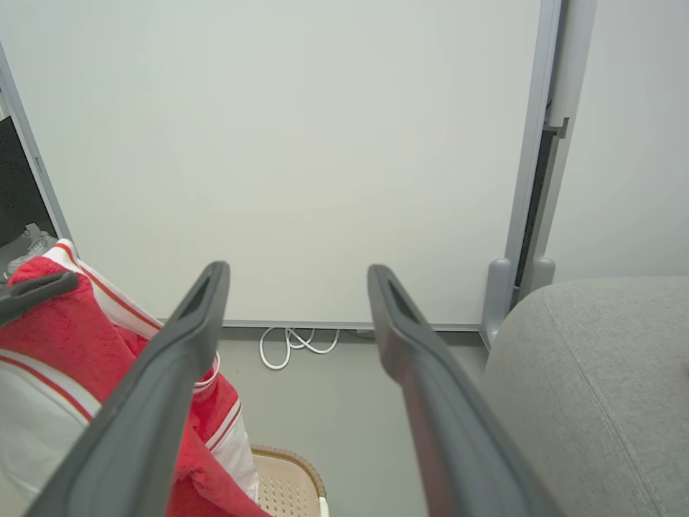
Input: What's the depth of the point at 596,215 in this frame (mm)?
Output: It's roughly 680 mm from the lens.
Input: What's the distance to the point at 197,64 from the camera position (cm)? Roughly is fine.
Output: The camera is 58 cm from the point at 197,64.
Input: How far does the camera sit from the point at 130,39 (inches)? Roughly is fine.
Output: It's 22 in away.
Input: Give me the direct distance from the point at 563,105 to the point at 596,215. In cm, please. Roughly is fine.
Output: My estimate is 21 cm.
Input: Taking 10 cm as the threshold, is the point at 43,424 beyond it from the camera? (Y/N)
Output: Y.
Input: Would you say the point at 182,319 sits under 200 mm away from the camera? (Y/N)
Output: Y.
